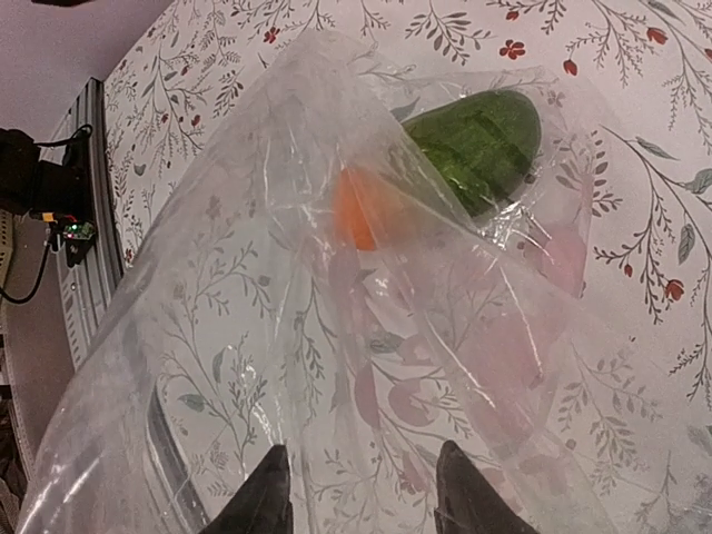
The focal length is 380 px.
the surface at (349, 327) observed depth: 0.222 metres
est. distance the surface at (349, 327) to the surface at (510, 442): 0.114 metres
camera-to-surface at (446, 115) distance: 0.183 metres
